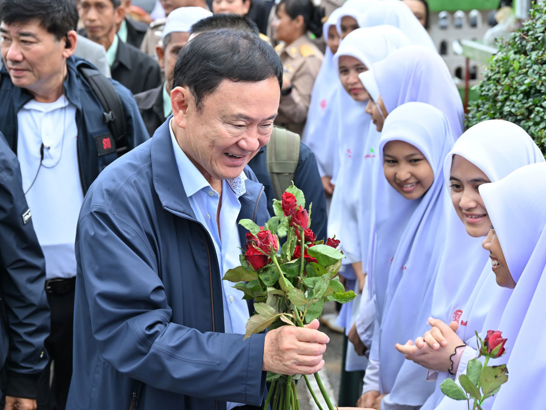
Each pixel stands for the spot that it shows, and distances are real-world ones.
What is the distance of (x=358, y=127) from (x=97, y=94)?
79.4 inches

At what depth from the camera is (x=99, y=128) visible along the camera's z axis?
352 centimetres

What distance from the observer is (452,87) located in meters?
4.13

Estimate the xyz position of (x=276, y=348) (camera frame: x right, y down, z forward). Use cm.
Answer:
(1, 38, 189)

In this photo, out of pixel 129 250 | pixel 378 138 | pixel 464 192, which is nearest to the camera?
pixel 129 250

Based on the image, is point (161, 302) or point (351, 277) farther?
point (351, 277)

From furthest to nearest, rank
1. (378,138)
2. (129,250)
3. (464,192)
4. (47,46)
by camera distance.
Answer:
1. (378,138)
2. (47,46)
3. (464,192)
4. (129,250)

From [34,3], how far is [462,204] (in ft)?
7.10

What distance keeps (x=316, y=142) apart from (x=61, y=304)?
2793mm

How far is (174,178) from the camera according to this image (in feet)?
6.92

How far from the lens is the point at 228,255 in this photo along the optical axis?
7.32ft

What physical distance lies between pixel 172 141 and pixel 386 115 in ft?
7.36

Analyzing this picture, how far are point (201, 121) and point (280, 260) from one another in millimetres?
448

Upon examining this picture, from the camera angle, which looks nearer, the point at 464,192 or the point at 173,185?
the point at 173,185

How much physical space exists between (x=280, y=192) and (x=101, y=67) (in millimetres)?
1974

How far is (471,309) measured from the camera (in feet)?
8.94

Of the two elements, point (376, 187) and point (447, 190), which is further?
point (376, 187)

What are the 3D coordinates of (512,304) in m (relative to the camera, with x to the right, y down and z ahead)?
(0.75, 0.31, 2.28)

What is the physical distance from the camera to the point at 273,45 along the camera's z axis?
7053 mm

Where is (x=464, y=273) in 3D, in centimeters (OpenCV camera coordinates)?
(78, 28, 294)

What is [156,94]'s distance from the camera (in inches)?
168

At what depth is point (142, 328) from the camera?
191 cm

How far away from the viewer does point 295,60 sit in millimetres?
6161
